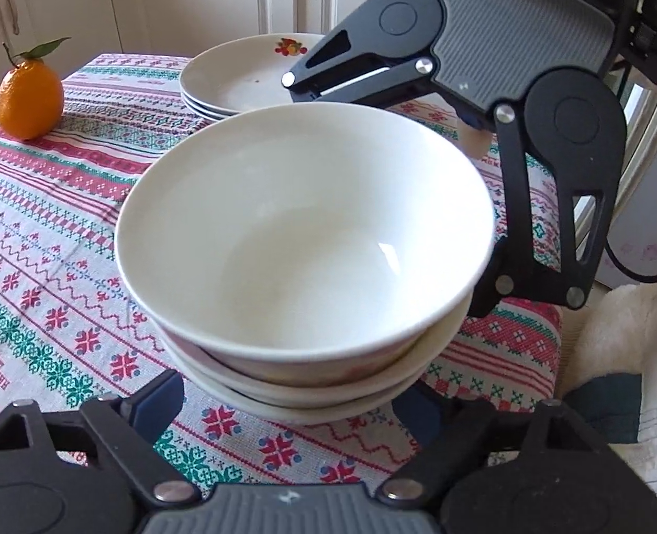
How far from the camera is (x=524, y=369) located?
0.18 metres

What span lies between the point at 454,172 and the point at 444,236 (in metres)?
0.02

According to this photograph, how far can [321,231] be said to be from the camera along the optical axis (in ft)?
0.51

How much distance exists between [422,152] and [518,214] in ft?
0.13

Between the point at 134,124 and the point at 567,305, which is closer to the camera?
the point at 567,305

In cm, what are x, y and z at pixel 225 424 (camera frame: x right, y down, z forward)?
(-4.3, 6.8, 15.4)

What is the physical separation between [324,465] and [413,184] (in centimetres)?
11.6

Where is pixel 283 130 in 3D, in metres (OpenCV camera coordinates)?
(-0.017, -0.053, 0.146)

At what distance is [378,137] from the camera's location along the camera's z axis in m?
0.14

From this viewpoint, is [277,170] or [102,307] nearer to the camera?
[277,170]

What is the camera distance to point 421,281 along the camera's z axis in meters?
0.13

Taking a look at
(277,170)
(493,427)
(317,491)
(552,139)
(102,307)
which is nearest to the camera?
(317,491)

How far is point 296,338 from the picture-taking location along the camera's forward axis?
0.13 metres

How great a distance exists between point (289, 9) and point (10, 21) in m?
0.73

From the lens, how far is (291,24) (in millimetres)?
785

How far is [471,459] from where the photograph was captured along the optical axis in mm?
75

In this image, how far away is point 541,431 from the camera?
0.08 m
